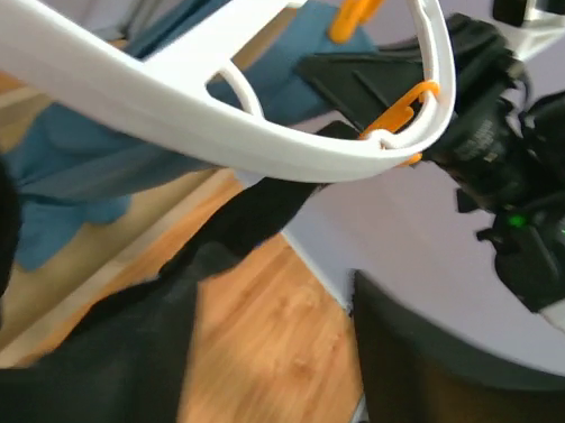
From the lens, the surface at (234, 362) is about 59 centimetres away.
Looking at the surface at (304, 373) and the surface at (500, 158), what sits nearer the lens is the surface at (500, 158).
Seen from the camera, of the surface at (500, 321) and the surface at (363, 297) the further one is the surface at (500, 321).
